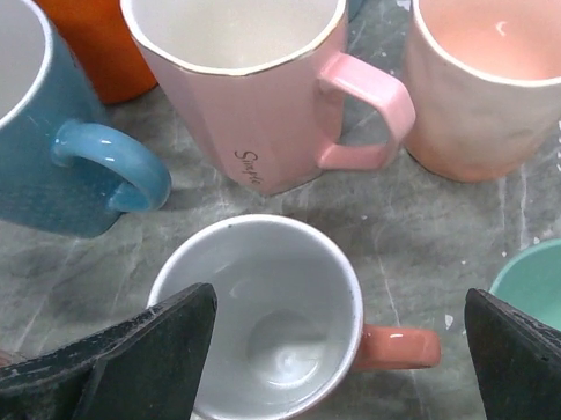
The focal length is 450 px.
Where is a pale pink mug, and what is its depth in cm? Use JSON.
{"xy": [241, 41], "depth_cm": 22.5}
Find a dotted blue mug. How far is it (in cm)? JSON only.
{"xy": [56, 171], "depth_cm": 18.2}
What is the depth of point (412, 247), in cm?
24.7
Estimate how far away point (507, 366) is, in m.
0.115
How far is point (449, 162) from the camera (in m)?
0.240
